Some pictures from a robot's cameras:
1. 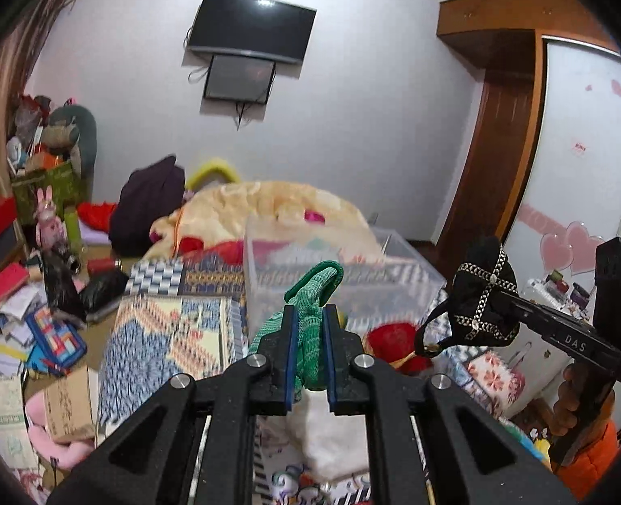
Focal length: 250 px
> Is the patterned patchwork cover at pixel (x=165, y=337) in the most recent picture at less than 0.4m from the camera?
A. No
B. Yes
B
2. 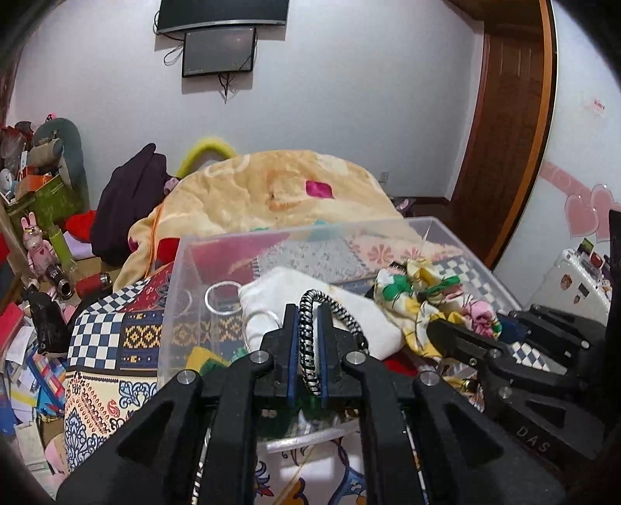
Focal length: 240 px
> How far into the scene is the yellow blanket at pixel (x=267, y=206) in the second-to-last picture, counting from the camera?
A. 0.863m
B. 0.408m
A
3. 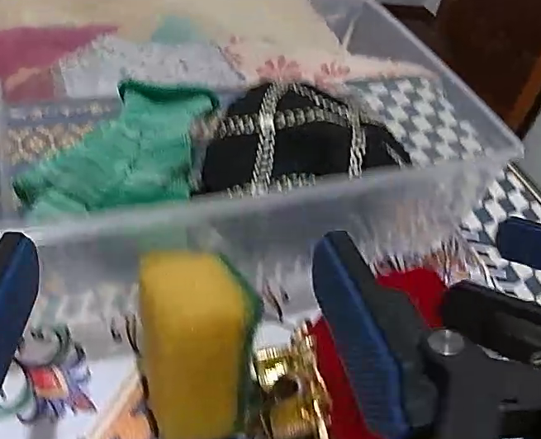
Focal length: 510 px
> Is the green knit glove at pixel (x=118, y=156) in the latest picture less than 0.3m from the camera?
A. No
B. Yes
B
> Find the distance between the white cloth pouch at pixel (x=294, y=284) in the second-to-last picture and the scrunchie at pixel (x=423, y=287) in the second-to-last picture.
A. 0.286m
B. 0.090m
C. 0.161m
B
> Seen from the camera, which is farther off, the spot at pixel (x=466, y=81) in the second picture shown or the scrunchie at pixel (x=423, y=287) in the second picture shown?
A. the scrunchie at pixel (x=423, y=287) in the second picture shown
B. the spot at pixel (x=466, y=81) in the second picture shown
B
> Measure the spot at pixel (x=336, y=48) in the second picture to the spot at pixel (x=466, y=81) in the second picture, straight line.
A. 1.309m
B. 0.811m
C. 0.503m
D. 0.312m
A
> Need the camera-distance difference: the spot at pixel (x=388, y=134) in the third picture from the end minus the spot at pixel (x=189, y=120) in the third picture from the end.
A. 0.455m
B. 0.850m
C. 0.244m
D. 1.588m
A
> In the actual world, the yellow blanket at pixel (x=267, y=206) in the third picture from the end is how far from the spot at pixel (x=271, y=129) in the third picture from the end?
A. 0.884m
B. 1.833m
A
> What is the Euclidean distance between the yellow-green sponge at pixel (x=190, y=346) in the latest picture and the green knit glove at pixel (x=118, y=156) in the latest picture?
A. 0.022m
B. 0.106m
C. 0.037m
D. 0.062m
B
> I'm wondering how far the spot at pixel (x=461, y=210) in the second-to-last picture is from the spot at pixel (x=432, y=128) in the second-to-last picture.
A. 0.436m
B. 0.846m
B
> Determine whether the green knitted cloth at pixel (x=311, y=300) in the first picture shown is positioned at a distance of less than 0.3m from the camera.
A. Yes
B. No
A
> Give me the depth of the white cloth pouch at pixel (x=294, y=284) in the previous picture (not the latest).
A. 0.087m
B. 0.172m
B
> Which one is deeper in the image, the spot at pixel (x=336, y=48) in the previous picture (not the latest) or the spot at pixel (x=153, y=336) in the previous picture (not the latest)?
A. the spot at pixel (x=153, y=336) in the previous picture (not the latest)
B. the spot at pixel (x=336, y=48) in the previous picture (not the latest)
B
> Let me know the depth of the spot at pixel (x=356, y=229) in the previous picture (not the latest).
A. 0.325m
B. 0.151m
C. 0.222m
C
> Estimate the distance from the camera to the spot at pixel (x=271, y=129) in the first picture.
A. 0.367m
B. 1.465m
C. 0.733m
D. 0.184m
B
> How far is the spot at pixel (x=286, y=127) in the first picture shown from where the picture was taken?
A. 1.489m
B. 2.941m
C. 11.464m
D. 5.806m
A
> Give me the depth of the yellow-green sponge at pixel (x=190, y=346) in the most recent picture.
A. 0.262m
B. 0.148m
B
